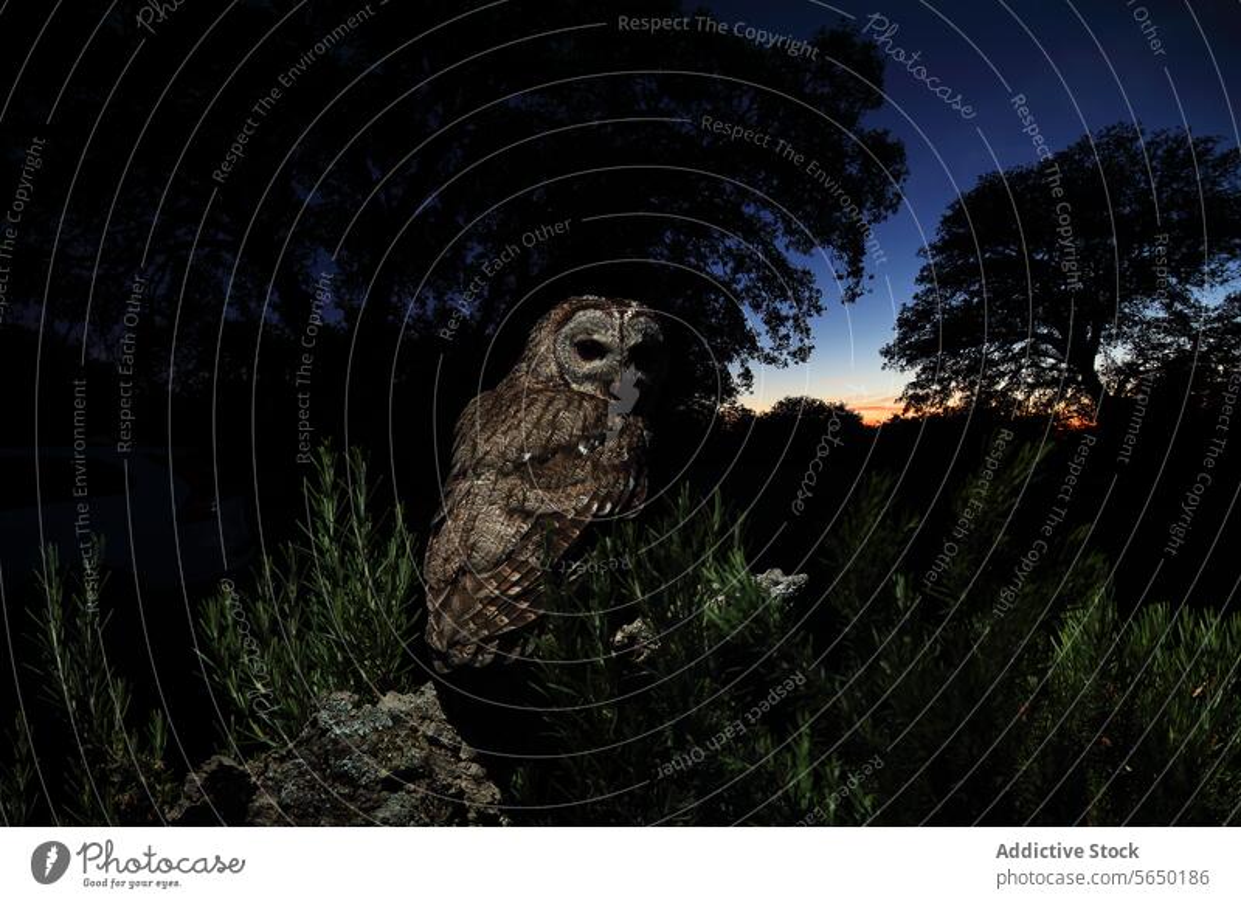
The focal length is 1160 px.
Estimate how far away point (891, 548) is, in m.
0.879
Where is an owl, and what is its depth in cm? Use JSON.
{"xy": [539, 472], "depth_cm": 121.2}
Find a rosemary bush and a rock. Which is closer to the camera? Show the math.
Rosemary bush: at (315, 613), depth ≈ 109.3 cm
Rock: at (351, 771), depth ≈ 95.3 cm
Comparison: 95.3 < 109.3
Closer to the camera: rock
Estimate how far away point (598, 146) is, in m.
1.192
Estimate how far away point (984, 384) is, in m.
1.085
